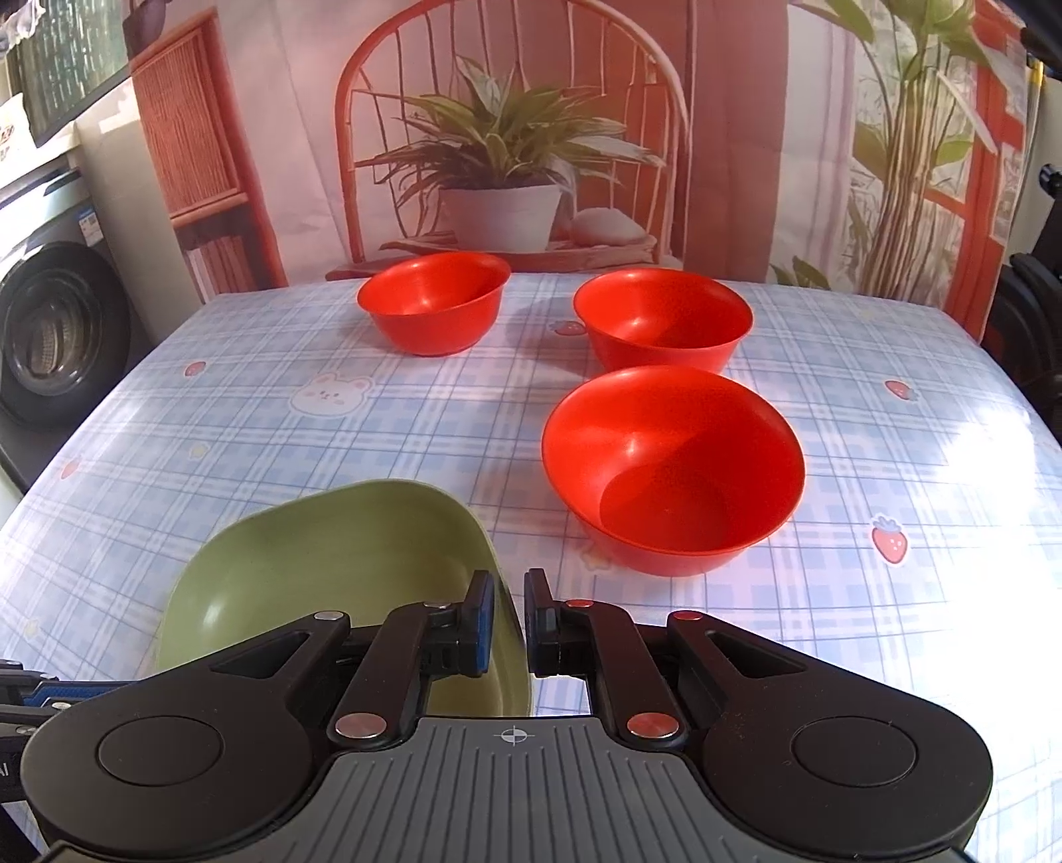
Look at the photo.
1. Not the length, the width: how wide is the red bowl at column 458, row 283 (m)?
0.094 meters or so.
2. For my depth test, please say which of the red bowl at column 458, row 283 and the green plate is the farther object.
The farther one is the red bowl.
